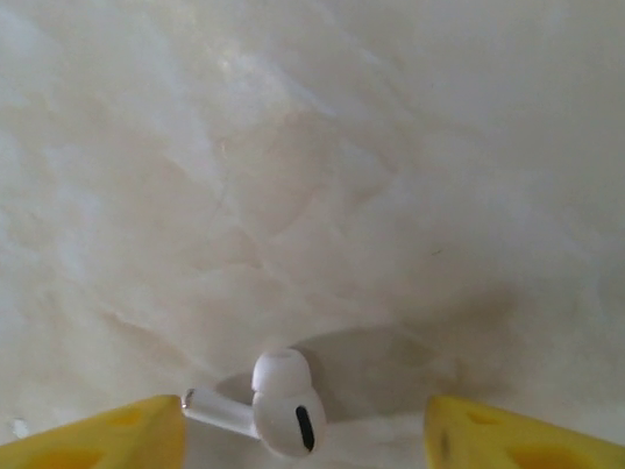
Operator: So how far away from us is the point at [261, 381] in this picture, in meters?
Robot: Looks like 0.100 m.
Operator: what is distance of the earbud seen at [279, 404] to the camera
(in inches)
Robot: Close to 3.9 in.
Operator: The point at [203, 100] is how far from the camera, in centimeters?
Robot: 9.1 cm or so.
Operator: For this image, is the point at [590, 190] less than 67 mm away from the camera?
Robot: No
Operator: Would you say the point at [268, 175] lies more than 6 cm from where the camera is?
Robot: Yes
